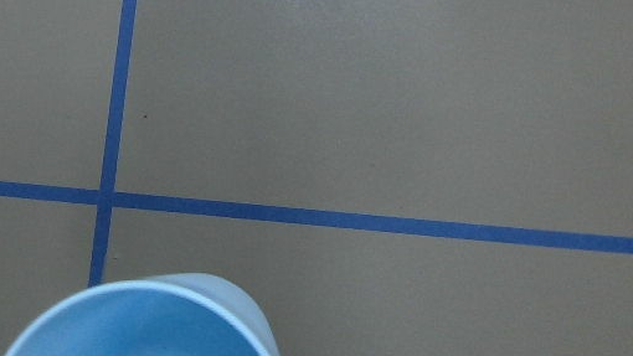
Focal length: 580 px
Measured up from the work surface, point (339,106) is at 0.0 cm.
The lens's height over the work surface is 38.9 cm.
